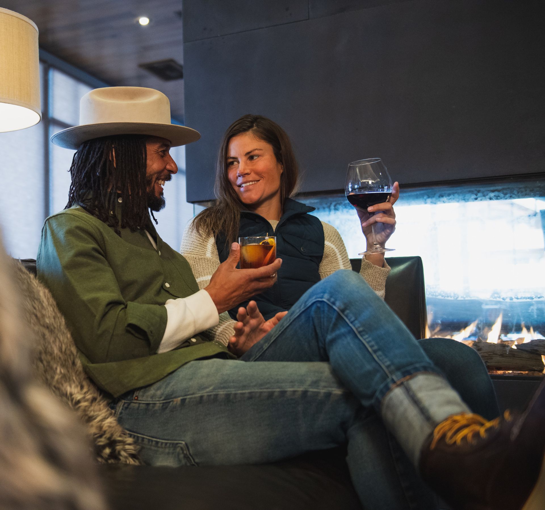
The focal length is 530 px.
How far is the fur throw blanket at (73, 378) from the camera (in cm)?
102.5
